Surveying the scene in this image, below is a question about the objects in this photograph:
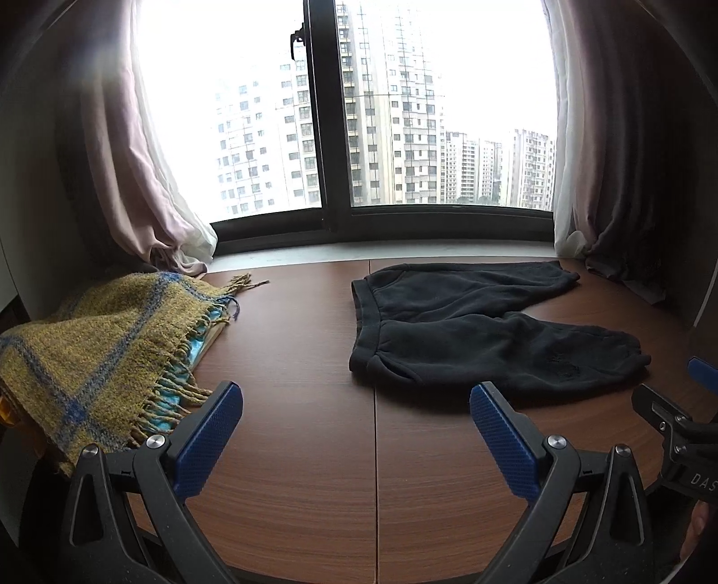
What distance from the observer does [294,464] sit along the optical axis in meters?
0.27

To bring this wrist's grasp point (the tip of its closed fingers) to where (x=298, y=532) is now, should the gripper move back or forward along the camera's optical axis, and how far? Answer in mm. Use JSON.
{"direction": "forward", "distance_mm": 67}

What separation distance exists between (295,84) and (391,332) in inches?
27.52

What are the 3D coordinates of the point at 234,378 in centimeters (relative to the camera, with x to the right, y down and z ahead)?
(-18.3, 11.1, 37.8)

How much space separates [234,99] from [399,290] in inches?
28.27

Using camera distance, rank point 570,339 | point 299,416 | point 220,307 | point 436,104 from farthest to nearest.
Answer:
point 436,104, point 220,307, point 570,339, point 299,416

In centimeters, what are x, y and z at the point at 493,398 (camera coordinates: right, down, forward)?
(5.6, 3.8, 9.8)

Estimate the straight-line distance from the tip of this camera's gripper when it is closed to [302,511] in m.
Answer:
0.20

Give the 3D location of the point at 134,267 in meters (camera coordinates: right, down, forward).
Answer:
(-0.565, -0.097, 0.532)

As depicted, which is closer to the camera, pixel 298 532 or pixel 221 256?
pixel 298 532

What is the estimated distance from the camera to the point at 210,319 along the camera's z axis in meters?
0.49

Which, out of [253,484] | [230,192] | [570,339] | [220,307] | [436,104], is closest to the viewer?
[253,484]

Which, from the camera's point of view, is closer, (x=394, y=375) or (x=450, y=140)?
(x=394, y=375)

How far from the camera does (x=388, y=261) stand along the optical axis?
667mm

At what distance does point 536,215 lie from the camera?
27.86 inches

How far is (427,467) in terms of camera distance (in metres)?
0.25

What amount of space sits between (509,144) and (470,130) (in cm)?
13.4

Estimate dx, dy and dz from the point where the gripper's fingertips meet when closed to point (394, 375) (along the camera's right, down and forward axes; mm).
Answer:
(49, 53, 203)

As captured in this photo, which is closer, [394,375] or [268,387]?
[394,375]

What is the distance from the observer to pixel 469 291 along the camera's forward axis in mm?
495

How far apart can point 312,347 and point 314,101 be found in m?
0.60

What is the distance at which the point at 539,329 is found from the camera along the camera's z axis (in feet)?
1.25

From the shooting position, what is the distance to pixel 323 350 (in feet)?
1.38

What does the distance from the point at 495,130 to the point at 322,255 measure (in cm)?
62.9

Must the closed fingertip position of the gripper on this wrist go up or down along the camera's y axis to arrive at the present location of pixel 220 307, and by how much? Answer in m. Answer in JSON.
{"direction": "up", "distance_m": 0.030}

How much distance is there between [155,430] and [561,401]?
22.20 inches

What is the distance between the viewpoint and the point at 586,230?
21.76 inches
